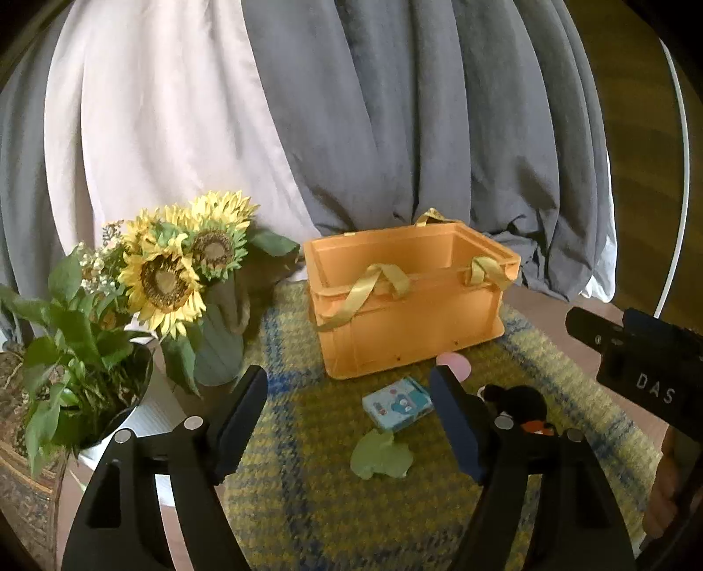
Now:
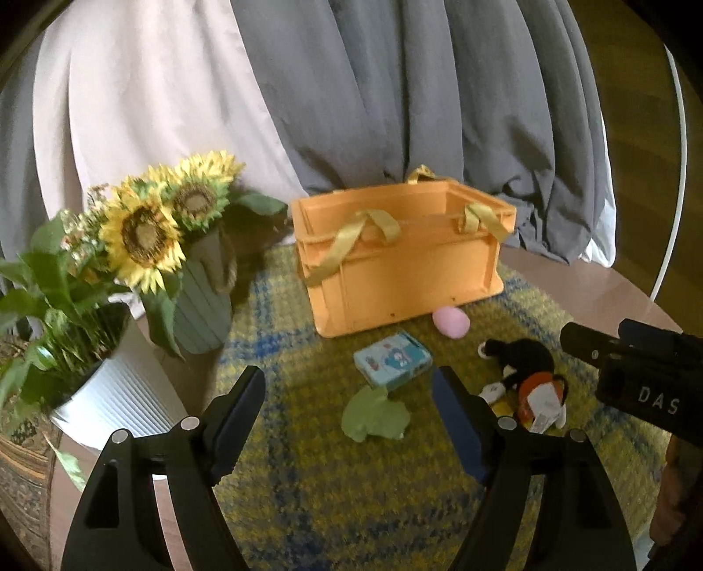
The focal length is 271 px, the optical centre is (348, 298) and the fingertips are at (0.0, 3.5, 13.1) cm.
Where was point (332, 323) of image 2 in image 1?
[342, 366]
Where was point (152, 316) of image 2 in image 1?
[170, 357]
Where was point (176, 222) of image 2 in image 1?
[196, 273]
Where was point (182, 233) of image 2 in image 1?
[203, 285]
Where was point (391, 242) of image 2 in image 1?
[401, 296]
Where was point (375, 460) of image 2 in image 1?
[380, 495]
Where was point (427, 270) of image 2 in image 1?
[433, 318]
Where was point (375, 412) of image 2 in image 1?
[381, 454]
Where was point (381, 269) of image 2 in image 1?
[390, 318]
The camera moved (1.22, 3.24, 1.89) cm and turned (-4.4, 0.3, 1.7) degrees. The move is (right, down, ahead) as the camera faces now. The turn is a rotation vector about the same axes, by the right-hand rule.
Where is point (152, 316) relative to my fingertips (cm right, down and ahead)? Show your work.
In image 1: (170, 357)
Lens distortion: too large to triangulate
Depth ~ 23.0 cm
Right of the camera ~ -20.6 cm
Down from the camera ~ 2.0 cm
Offset = (right, down, depth) - fingertips = (-20.6, 2.0, 23.0) - (0.0, 3.5, 13.1) = (-20.6, -1.5, 9.9) cm
Between the fingers? no
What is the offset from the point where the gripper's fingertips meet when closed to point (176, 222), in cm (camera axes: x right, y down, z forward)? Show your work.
In image 1: (196, 273)
Lens distortion: too large to triangulate
Depth ~ 20.8 cm
Right of the camera ~ -16.0 cm
Down from the camera ~ -7.1 cm
Offset = (right, down, depth) - fingertips = (-16.0, -7.1, 20.8) - (0.0, 3.5, 13.1) = (-16.0, -10.6, 7.7) cm
Between the fingers? no
